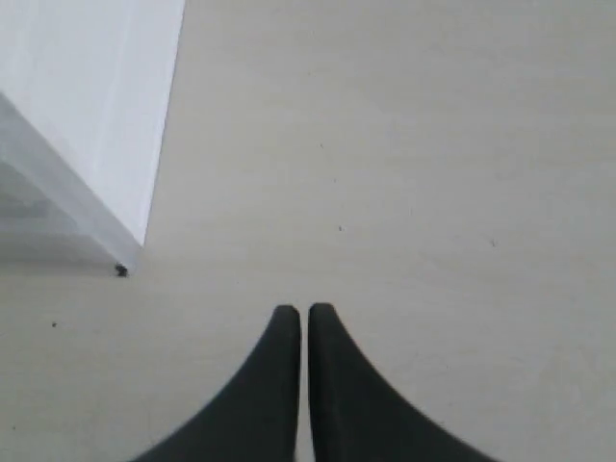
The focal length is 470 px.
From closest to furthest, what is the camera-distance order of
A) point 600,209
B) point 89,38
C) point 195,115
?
point 89,38
point 600,209
point 195,115

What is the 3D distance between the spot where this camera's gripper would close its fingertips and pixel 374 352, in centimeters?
18.2

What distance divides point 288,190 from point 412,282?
4.20 inches

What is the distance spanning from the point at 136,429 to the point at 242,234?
13.2 cm

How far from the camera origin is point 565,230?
1.049ft

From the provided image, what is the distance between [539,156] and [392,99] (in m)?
0.11

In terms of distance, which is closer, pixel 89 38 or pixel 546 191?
pixel 89 38

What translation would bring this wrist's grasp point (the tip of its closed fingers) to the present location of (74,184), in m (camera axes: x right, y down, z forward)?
(-0.112, -0.045, 0.112)

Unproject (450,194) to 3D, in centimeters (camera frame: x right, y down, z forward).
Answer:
(10.1, -1.1, 33.3)

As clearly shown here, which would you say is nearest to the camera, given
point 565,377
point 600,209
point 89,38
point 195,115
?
point 89,38

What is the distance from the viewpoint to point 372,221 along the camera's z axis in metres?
0.33

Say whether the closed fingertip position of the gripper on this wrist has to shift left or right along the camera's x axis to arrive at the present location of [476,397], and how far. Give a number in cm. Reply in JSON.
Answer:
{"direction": "right", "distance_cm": 9.9}

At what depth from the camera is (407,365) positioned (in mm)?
285

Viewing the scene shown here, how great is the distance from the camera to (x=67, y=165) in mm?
221

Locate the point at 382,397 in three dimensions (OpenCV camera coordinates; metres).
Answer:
(0.012, 0.030, 0.077)

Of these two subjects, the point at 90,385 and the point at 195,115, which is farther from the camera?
the point at 195,115

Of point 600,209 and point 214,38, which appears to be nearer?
point 600,209

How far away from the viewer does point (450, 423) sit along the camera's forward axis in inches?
10.68

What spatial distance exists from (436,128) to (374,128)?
4.6 centimetres

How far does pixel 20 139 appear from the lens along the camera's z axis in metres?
0.19

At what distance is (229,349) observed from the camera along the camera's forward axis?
0.960ft

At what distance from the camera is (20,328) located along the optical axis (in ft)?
0.99

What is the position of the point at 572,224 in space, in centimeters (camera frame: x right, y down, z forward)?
(17.8, 0.9, 32.1)

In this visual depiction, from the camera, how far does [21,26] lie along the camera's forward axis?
0.603 feet

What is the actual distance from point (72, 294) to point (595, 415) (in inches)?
12.75

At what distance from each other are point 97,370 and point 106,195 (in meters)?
0.11

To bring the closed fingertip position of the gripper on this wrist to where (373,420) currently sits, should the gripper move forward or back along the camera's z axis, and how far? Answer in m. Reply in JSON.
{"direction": "back", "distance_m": 0.051}
